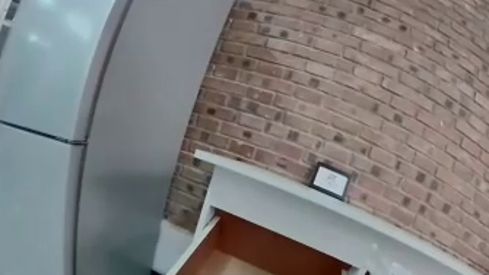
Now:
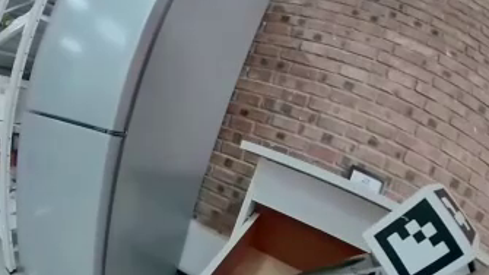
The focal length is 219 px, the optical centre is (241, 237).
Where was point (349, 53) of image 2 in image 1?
[315, 50]
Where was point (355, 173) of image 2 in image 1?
[321, 169]
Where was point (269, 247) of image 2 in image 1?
[232, 249]
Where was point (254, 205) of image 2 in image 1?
[214, 210]
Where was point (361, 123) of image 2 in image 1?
[326, 120]
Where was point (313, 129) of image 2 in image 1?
[279, 127]
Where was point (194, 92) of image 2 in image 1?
[158, 94]
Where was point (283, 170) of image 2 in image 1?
[239, 179]
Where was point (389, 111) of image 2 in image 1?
[354, 108]
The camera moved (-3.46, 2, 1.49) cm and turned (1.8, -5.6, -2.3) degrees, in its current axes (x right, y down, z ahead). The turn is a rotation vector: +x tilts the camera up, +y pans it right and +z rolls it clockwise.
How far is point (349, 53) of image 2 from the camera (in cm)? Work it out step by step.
Same point in image 1: (315, 50)
Lens distortion: too large to triangulate
Depth ~ 67.0 cm
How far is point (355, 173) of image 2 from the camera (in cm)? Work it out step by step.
Same point in image 1: (321, 169)
Lens distortion: too large to triangulate
Depth ~ 77.1 cm
